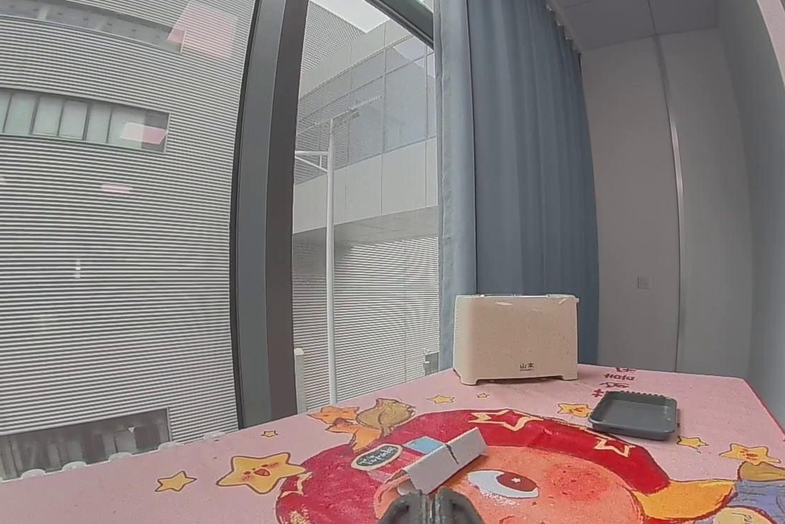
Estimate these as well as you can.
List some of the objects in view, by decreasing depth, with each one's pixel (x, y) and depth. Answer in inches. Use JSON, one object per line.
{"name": "white toaster", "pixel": [496, 337], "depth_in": 25.7}
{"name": "black plastic tray", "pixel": [651, 416], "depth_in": 17.1}
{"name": "small white box", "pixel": [466, 448], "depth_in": 13.6}
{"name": "small white box", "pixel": [428, 473], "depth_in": 11.7}

